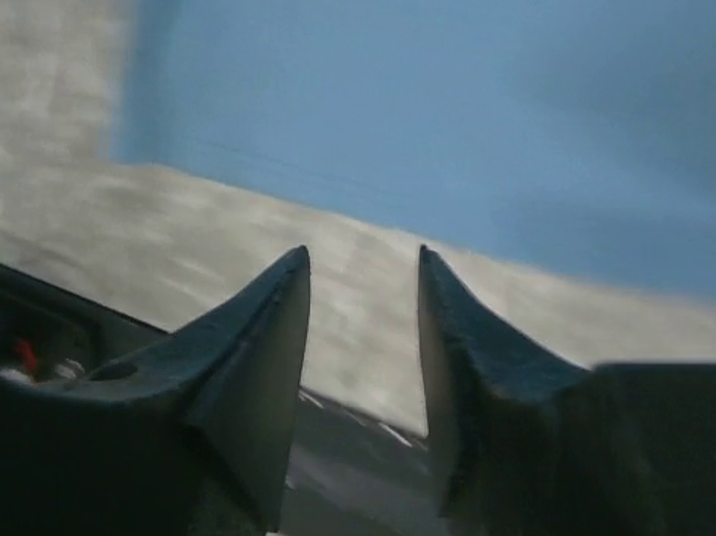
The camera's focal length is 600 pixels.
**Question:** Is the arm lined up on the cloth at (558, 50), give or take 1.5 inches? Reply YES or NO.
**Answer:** NO

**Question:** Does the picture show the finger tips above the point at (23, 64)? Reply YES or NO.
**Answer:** NO

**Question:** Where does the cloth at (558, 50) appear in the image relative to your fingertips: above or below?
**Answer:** above

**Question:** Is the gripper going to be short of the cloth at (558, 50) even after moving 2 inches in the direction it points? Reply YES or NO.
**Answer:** YES

